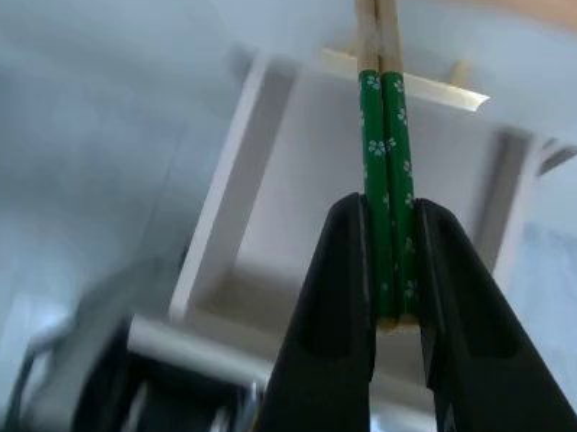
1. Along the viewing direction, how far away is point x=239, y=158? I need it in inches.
Estimated at 23.2 inches.
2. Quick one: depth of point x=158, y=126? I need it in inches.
Depth: 47.9 inches.
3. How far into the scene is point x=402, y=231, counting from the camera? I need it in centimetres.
The depth is 11.3 centimetres.
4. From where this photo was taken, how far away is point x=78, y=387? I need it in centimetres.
Approximately 88.0 centimetres.
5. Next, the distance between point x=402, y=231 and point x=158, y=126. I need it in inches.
I get 46.3 inches.
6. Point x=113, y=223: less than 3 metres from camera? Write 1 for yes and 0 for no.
1
